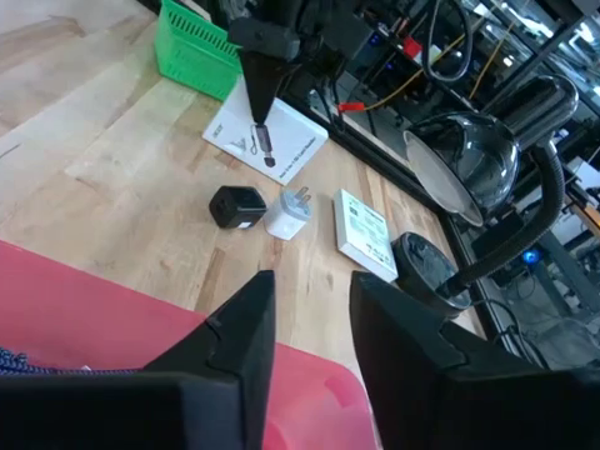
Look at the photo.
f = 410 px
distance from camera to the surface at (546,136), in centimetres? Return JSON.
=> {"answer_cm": 41.6}
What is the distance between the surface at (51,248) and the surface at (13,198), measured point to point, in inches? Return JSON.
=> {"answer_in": 1.7}
